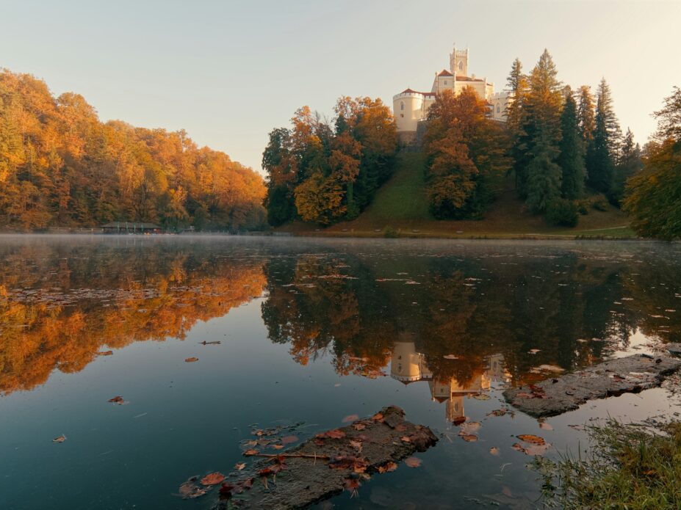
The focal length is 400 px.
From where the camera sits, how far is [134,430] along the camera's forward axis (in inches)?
178

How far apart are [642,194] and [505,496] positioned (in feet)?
147

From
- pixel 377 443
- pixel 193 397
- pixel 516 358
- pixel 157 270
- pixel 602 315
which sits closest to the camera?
pixel 377 443

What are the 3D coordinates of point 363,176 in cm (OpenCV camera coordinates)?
(405, -1393, 7157)

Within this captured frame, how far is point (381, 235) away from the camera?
59.7 metres

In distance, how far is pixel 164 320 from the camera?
9707 millimetres

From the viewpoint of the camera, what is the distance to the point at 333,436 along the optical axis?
423cm

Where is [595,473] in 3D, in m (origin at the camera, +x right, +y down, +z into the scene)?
(2.28, 1.96, 3.58)

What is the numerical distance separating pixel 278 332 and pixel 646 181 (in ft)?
147

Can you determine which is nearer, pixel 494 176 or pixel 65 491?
pixel 65 491

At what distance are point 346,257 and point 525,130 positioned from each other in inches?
2117

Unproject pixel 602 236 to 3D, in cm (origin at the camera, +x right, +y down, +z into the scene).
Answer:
(3350, -234, 5108)

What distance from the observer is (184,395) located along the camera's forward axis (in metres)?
5.51

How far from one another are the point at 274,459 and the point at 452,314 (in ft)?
24.1

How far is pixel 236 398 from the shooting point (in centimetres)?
546

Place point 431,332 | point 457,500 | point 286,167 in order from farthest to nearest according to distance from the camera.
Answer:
point 286,167, point 431,332, point 457,500

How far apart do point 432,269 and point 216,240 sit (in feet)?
155

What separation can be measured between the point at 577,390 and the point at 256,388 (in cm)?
447

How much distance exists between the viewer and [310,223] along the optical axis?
7385cm

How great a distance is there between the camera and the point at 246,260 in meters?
25.7

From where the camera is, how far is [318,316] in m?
10.2

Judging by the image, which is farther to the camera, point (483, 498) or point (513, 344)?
point (513, 344)

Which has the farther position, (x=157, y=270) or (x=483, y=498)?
(x=157, y=270)
